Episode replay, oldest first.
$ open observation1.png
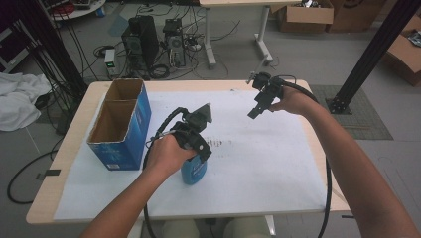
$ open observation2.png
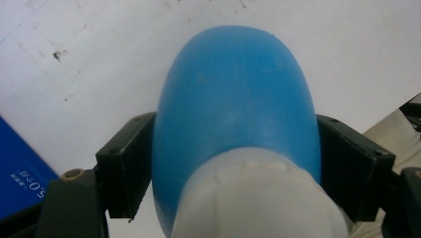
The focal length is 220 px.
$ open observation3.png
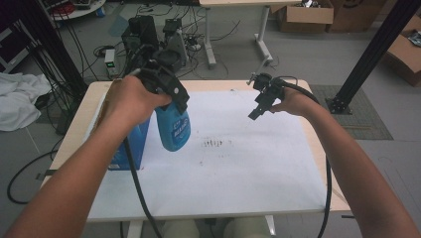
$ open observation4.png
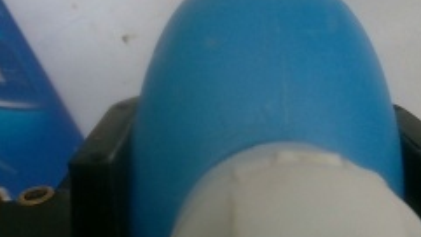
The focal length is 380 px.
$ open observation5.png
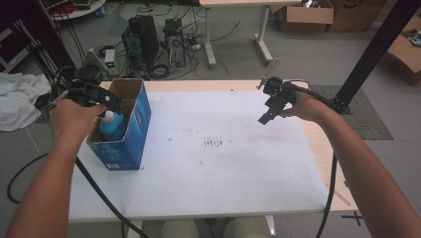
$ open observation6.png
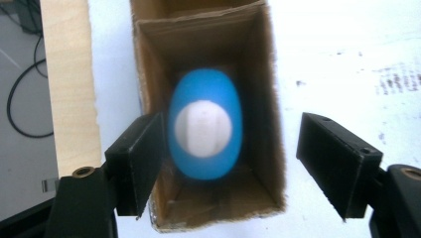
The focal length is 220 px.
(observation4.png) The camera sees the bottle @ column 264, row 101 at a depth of 0.072 meters.
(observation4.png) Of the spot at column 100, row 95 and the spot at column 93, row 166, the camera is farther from the spot at column 100, row 95.
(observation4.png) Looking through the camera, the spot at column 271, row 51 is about 0.077 meters away.
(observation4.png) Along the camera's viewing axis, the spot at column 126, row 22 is 0.367 meters out.
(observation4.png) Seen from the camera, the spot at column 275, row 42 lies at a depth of 0.078 meters.
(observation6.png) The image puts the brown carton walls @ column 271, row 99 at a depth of 0.158 meters.
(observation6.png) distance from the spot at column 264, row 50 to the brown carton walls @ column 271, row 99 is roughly 0.037 meters
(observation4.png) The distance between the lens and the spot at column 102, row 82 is 0.372 meters.
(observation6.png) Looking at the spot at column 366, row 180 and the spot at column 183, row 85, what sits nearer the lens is the spot at column 366, row 180.
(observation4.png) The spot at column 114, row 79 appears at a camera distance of 0.371 meters.
